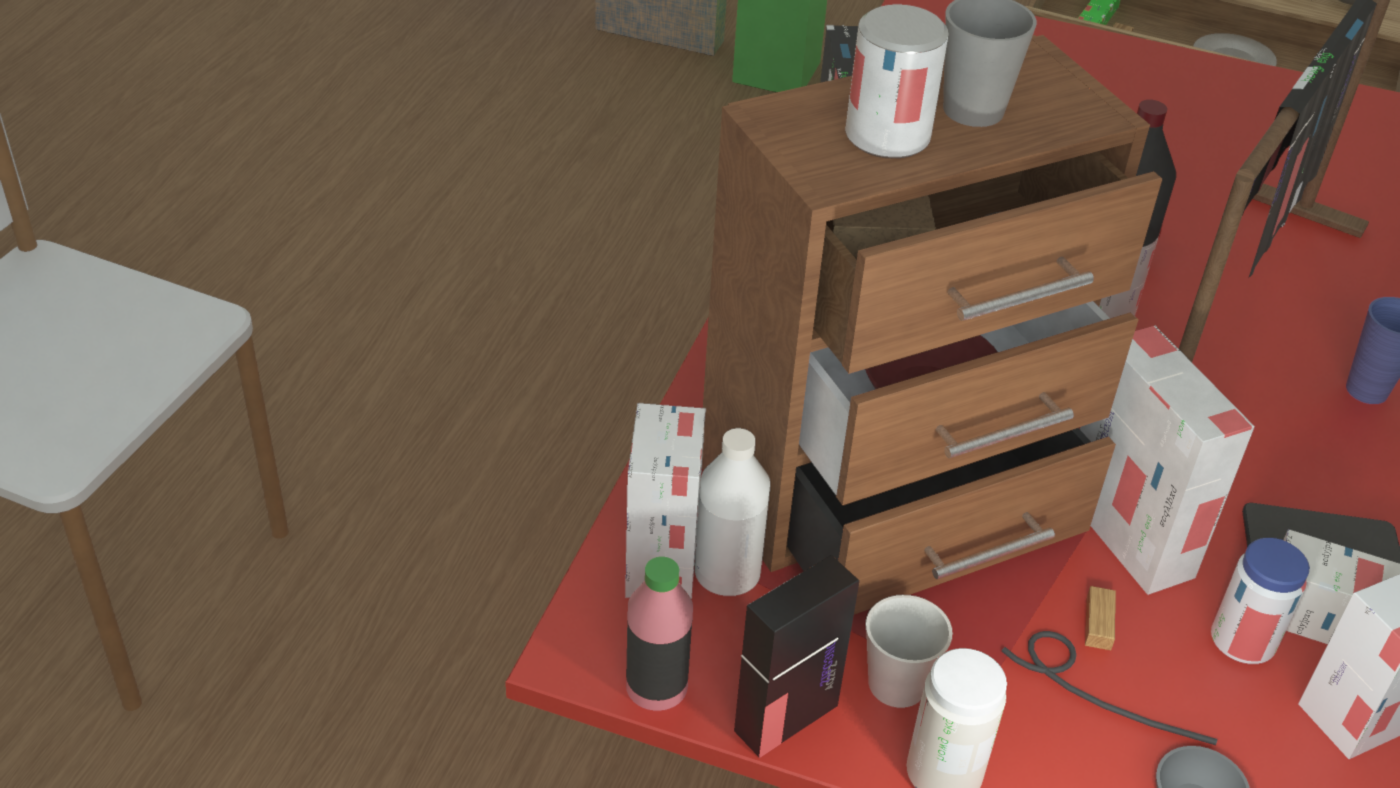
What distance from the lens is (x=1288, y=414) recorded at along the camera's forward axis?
182.1 cm

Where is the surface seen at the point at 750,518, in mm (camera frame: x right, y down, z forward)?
(48, 118, 1513)

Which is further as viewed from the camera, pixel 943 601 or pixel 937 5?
pixel 937 5

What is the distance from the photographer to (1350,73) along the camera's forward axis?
181.1 centimetres

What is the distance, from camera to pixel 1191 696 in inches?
59.85

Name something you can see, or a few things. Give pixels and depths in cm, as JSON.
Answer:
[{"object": "block", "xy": [1100, 618], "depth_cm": 156.1}]

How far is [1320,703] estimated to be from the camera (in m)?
1.489

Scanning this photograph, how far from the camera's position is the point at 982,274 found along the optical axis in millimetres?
1369

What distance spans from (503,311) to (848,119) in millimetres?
1777

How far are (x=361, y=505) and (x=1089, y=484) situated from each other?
145.7 centimetres

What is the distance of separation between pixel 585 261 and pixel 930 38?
1.943 metres

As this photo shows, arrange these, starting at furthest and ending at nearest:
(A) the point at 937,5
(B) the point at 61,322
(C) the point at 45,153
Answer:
1. (C) the point at 45,153
2. (A) the point at 937,5
3. (B) the point at 61,322

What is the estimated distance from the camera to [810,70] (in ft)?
12.180

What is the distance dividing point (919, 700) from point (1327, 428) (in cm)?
64.0

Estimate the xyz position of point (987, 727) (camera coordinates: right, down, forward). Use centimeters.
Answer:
(24.2, 28.1, 134.5)

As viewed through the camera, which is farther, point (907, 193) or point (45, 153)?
point (45, 153)

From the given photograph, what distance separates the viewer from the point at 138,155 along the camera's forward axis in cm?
339.6

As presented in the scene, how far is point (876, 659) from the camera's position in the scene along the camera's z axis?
4.775ft
